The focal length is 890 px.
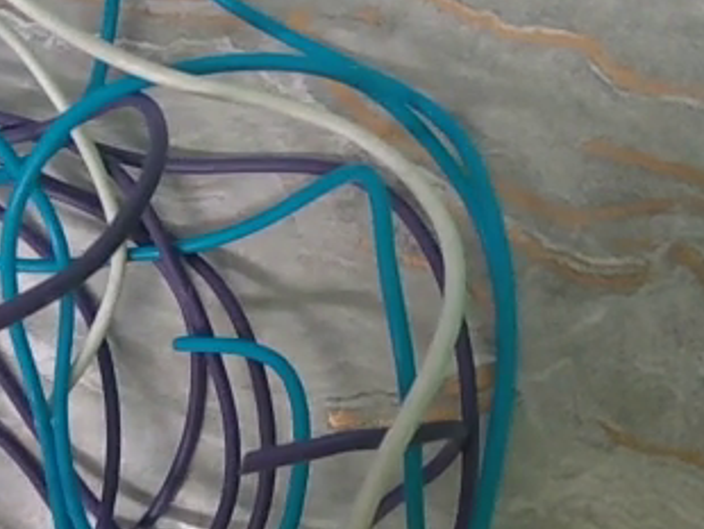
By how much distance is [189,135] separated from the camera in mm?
116

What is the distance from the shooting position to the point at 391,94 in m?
0.105

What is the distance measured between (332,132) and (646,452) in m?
0.052

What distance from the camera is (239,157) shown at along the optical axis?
4.43 inches

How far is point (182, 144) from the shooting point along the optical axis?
0.381 ft

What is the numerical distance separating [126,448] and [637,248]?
0.072 meters

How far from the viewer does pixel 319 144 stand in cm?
11.0

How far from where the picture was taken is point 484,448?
4.07 inches

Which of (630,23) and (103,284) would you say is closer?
(630,23)

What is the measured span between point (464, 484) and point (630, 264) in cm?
3.2

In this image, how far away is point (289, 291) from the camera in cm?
11.1

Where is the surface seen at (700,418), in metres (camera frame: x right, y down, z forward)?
(0.038, 0.017, 0.095)

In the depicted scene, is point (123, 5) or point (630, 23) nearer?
point (630, 23)

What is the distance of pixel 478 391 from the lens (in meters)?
0.104

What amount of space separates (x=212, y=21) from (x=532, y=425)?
0.209ft

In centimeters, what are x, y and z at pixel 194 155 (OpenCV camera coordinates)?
(-2.0, -1.4, 11.6)
